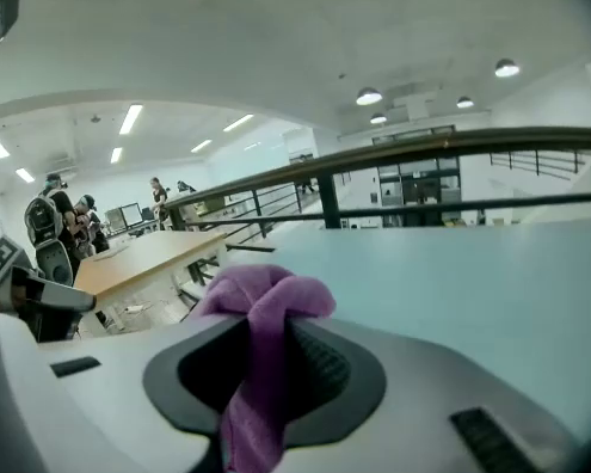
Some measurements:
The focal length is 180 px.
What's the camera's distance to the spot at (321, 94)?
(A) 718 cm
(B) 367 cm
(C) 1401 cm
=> (B) 367 cm
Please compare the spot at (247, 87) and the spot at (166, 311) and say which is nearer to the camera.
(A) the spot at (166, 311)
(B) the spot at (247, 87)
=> (A) the spot at (166, 311)
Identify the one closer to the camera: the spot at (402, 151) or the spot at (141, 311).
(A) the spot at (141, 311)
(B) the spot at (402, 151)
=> (B) the spot at (402, 151)
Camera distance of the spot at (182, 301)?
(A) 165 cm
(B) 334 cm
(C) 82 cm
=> (A) 165 cm
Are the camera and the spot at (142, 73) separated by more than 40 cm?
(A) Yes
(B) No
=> (A) Yes
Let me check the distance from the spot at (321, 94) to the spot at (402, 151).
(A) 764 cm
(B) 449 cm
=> (B) 449 cm
